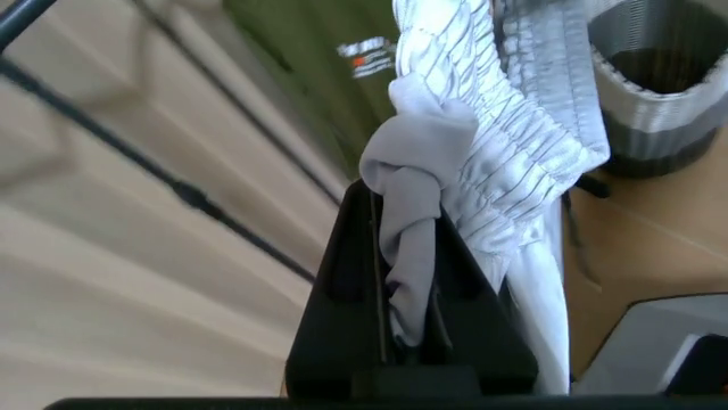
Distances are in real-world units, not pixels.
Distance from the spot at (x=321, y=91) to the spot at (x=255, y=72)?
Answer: 13.4 cm
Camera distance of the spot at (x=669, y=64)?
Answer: 105.9 cm
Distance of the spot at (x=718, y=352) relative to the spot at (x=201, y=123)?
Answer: 104.5 cm
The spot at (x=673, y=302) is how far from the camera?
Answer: 70.0 cm
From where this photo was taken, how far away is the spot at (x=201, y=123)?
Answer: 76.5 cm
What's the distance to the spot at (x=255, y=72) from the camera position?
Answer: 73.6 cm
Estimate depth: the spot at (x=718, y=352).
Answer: 63.5 cm
